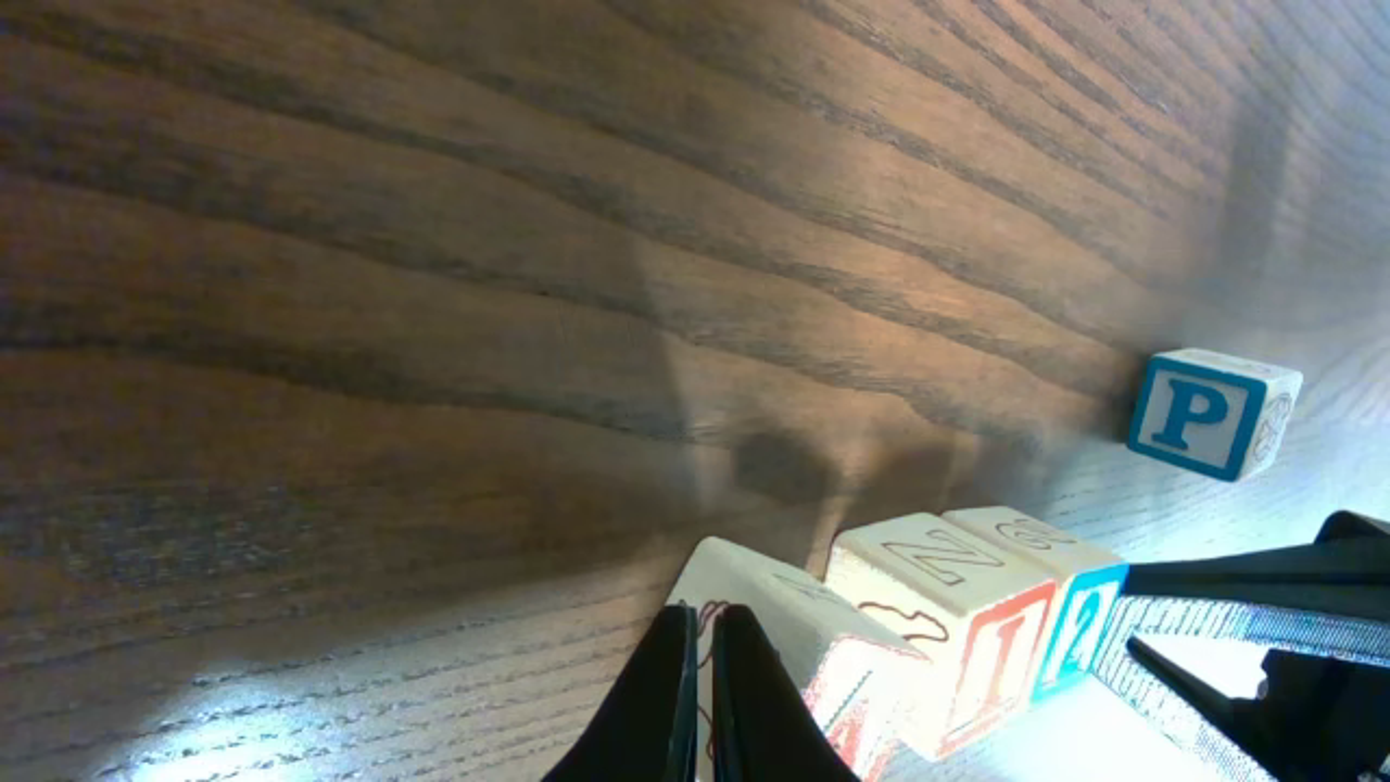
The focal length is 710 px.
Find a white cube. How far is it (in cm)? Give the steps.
Pixel: (1212, 409)
Endpoints: (1197, 470), (1229, 357)
Size in pixels = √((1229 − 1197)² + (470 − 357)²) = 117 px
Real size ≈ 3.2 cm
Distance from the camera = focal length × real size / size in pixels = 710 × 3.2 / 117 = 19.4 cm
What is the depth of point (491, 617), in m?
0.10
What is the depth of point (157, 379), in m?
0.07
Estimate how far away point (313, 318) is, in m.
0.07
